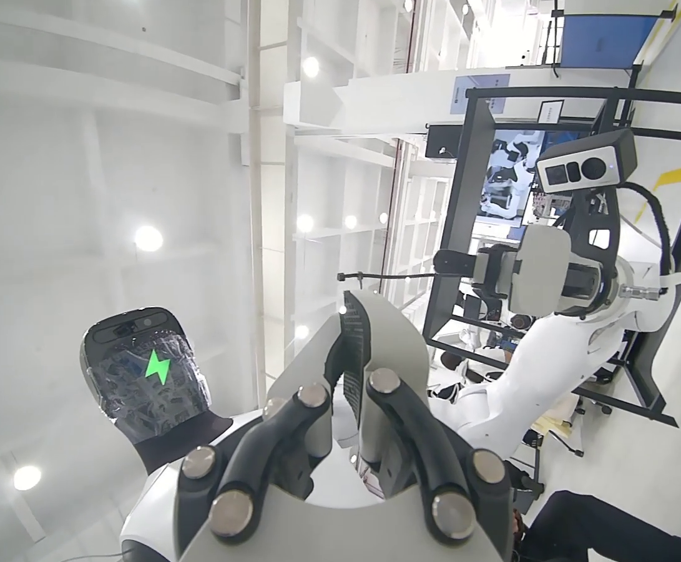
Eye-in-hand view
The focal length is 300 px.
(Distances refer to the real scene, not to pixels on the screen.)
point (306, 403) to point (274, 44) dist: 3.84 meters
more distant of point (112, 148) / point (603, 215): point (112, 148)
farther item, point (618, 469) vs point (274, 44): point (274, 44)
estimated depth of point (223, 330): 3.69 meters
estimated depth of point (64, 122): 2.29 meters
